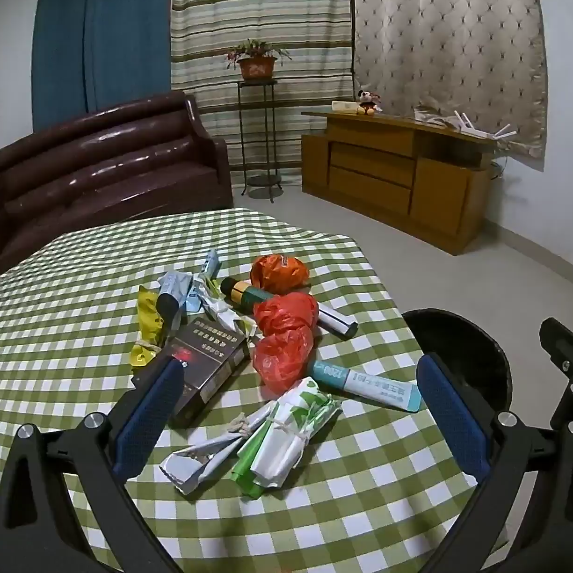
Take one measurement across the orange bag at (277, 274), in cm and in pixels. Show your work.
Actual span ≈ 5.8 cm
Opposite edges: (250, 274), (308, 274)
Span in pixels = 308 − 250 = 58 px
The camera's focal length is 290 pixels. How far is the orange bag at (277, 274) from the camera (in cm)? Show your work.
Depth = focal length × actual span / span in pixels = 290 × 5.8 / 58 = 29.0 cm
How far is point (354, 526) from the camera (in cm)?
11.7
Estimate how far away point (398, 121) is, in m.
1.276
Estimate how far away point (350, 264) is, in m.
0.328
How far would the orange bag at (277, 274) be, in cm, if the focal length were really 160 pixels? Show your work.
Depth = focal length × actual span / span in pixels = 160 × 5.8 / 58 = 16.0 cm
